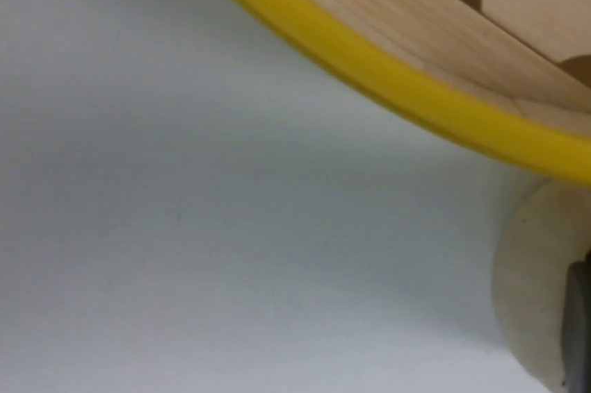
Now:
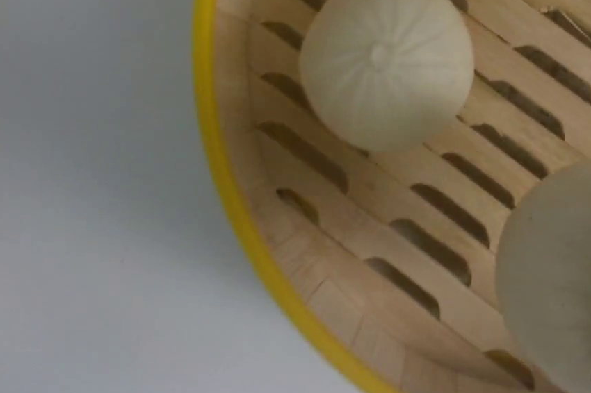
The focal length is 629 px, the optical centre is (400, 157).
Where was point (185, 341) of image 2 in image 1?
[61, 102]
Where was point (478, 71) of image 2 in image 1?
out of view
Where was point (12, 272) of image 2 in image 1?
out of view
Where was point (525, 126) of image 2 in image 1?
out of view
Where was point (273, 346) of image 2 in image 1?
[202, 100]
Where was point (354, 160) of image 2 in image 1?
out of view
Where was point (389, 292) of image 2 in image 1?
out of view
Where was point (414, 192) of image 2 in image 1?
out of view
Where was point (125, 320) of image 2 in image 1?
out of view
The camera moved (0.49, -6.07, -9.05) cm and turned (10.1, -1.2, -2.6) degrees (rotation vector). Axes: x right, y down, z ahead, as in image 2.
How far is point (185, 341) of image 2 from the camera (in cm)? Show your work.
Same point in image 1: (61, 102)
Lens distortion: small
Without the rotation = (61, 102) rotated by (-10.1, 1.2, 2.6) degrees = (79, 198)
Parallax in y = 198 - 341 = -143 px
Pixels from centre = 198 - 157 = 41 px
Depth = (focal length * move down - pixels from centre * move ahead) / parallax = (629 * (-6.07) - 41 * (-9.05)) / (-143) = (-3818.03 - (-371.05)) / (-143) = -3446.98 / (-143) = 24.1 cm
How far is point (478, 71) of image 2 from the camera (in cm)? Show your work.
Same point in image 1: out of view, so can't triangulate
Depth ~ 20.3 cm
